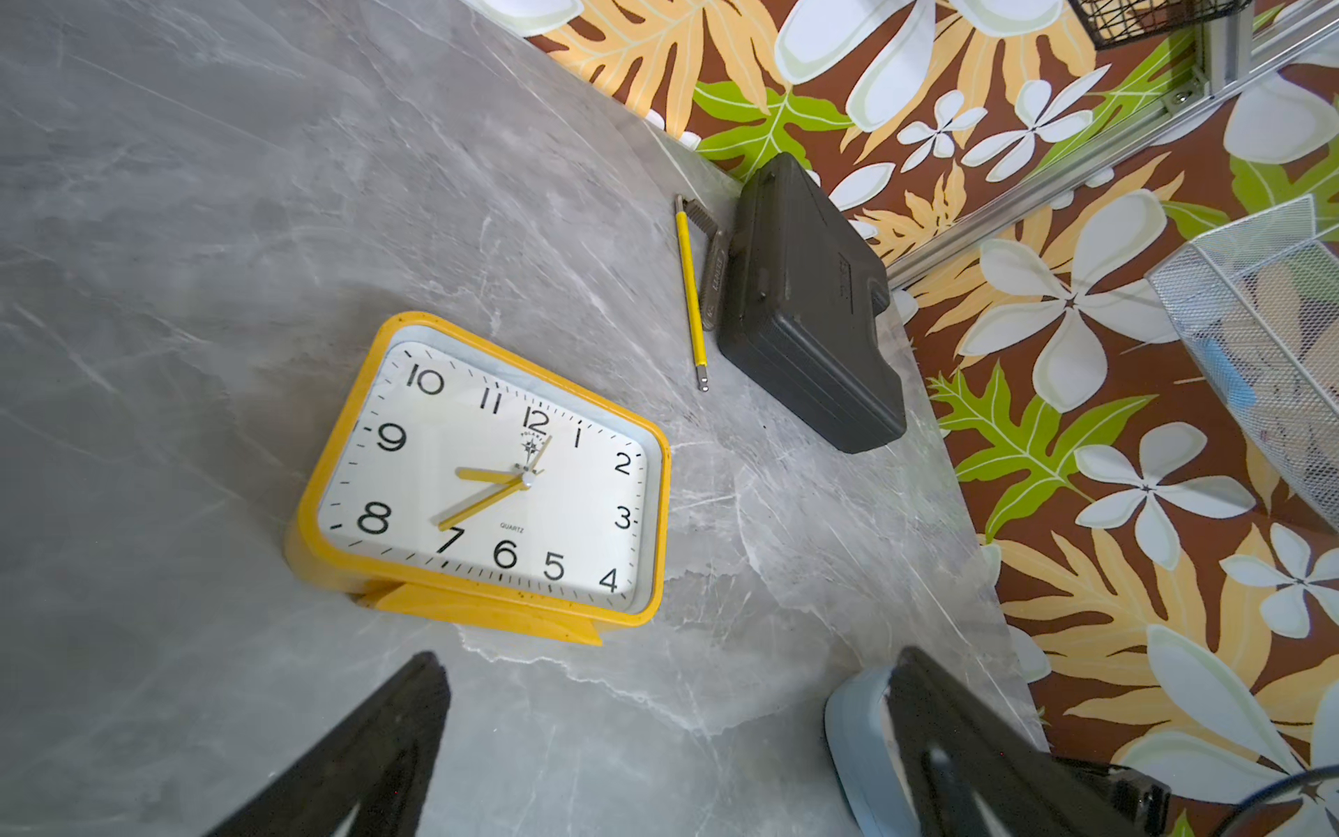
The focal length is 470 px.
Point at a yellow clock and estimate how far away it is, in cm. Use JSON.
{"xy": [485, 503], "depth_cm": 19.2}
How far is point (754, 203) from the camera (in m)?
0.447
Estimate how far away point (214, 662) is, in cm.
15.0
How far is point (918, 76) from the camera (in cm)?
48.8
